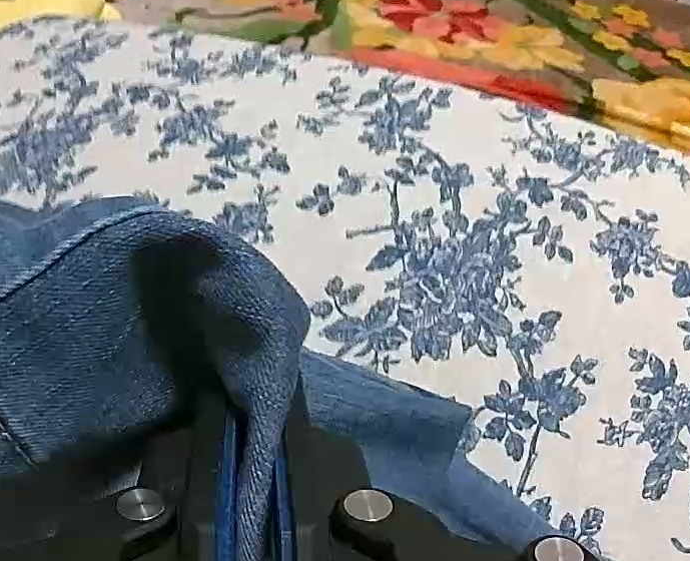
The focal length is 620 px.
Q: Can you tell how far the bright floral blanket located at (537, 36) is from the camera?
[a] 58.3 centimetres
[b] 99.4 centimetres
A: [b]
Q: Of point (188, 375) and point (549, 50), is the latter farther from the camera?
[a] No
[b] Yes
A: [b]
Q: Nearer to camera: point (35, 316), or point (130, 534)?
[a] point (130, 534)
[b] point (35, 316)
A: [a]
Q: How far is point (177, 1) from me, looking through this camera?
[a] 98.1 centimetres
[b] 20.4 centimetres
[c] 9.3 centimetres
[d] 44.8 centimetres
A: [a]
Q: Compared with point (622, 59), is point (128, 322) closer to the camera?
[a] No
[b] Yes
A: [b]
